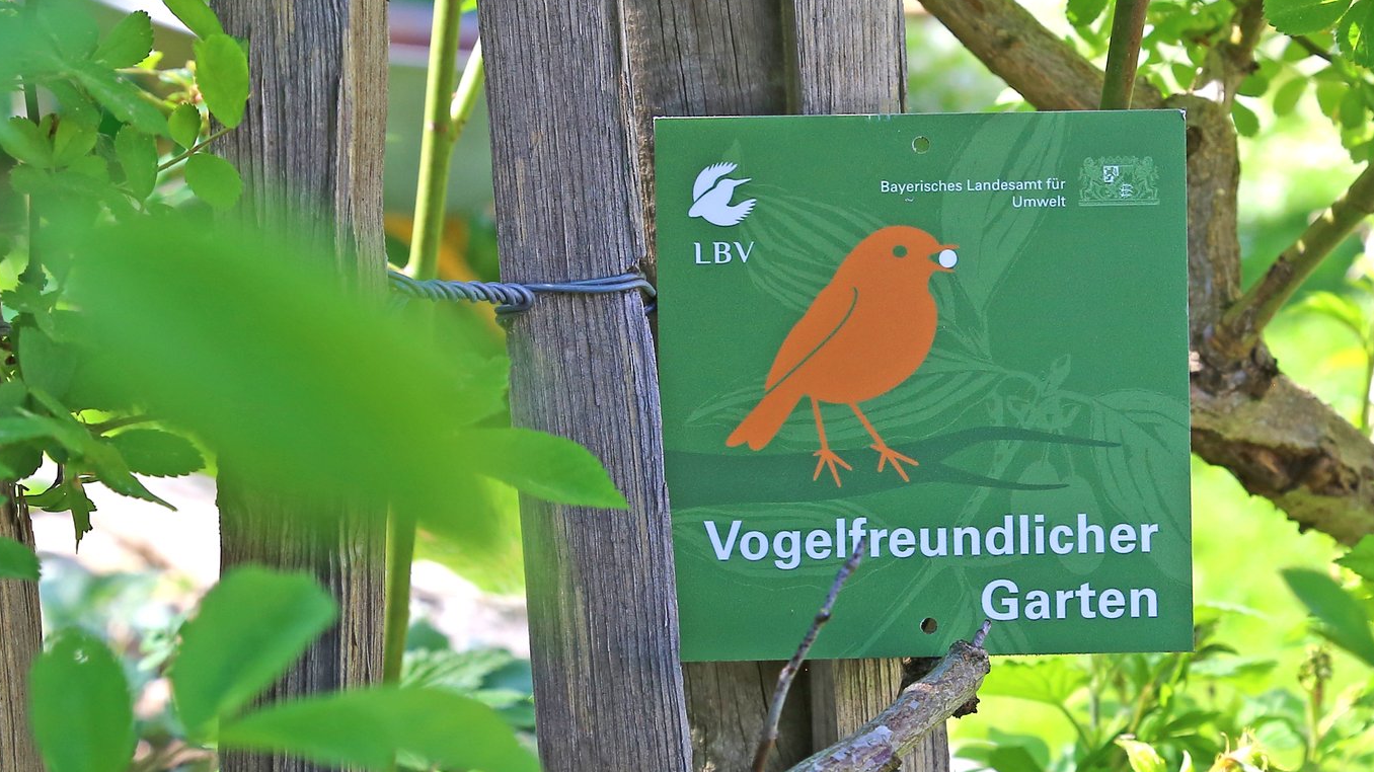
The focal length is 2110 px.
**Question:** Figure out the depth difference between the tree branch seen at x=1353, y=206 and the closer surface at x=759, y=580
(Unit: inches) Just the number.
**Answer:** 8.6

**Question:** What's the camera depth reading for the green sign seen at x=925, y=382 (inches)? Just the number.
**Answer:** 28.9

**Question:** the depth at the surface at x=695, y=551 (inches)? Just the number.
**Answer:** 28.6

**Question:** Of the surface at x=297, y=444 and the surface at x=1081, y=248, which is a longer way from the camera?
**Answer:** surface at x=1081, y=248

**Question:** What is the direct line distance between the tree branch seen at x=1353, y=206 and the surface at x=1081, y=248 (inches)? Just the number.
**Answer:** 10.3

